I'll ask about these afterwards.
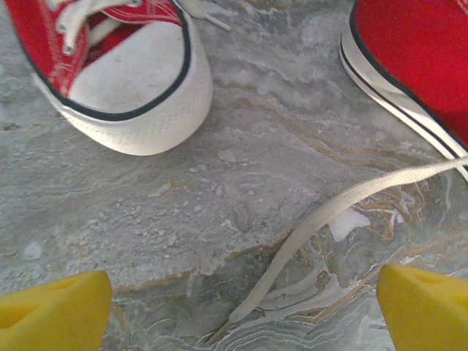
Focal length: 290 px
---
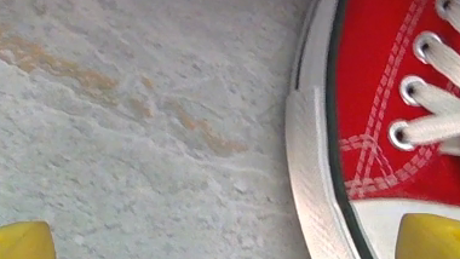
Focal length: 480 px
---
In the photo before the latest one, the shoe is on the left.
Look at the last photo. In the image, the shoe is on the right.
